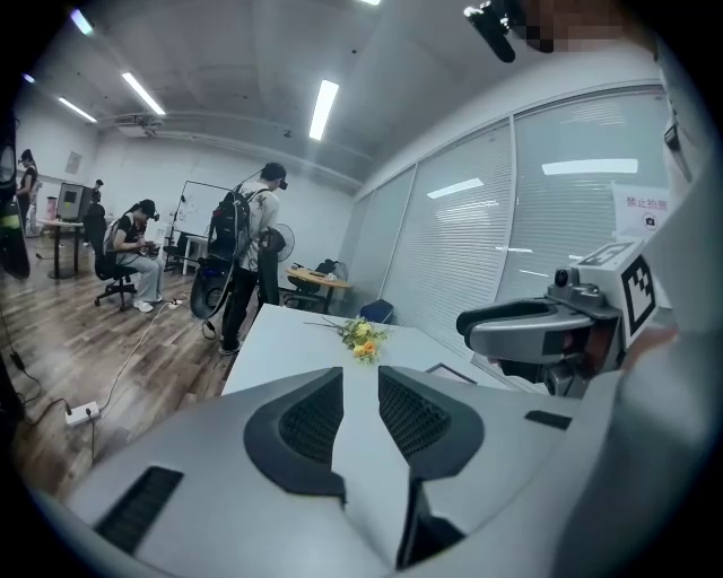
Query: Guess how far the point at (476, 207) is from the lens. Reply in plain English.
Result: I'd estimate 95.1 centimeters.
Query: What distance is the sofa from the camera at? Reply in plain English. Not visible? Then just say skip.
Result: skip
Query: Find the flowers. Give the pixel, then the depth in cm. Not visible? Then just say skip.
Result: (362, 338), 60.8 centimeters
